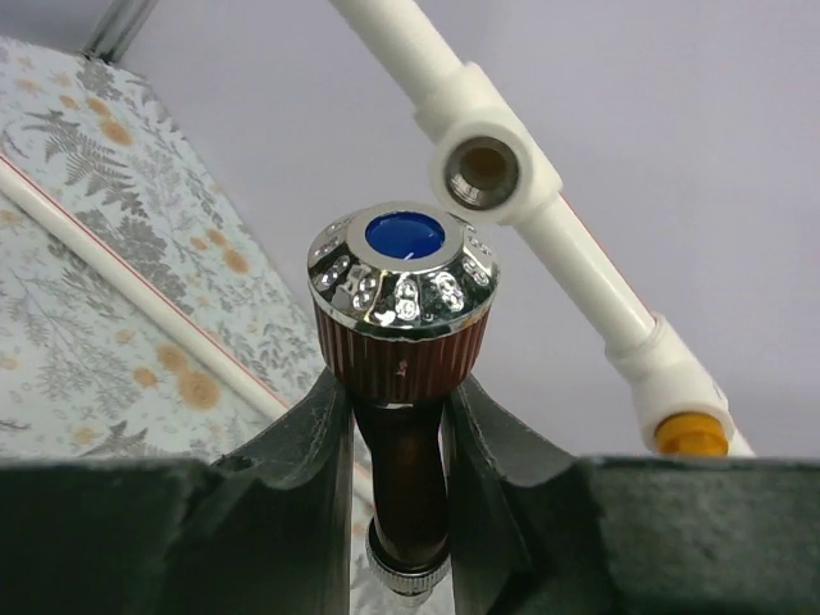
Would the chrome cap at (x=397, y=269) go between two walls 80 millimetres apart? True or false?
true

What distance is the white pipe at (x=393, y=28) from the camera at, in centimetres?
approx. 18.3 centimetres

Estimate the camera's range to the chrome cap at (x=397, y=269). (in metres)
approx. 0.096 metres

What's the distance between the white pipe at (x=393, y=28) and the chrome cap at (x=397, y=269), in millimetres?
approx. 129 millimetres

